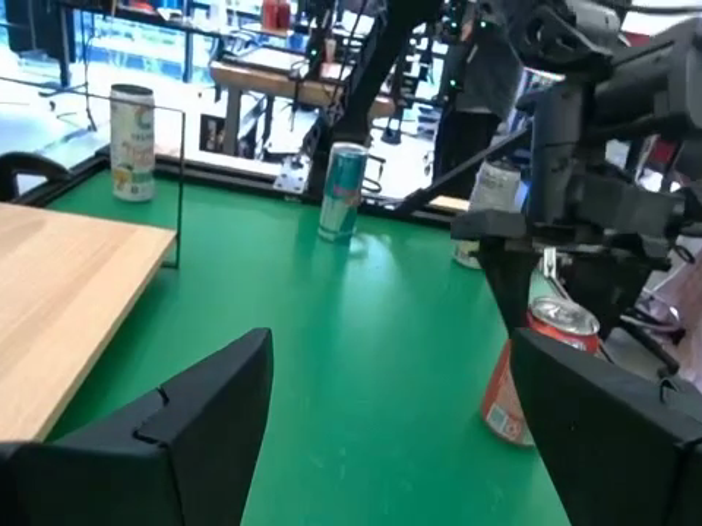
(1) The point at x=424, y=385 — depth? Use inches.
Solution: It's roughly 19.3 in from the lens.
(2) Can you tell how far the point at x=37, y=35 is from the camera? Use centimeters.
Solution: The camera is 384.5 cm from the point at x=37, y=35.
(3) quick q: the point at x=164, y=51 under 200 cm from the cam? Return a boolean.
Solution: False
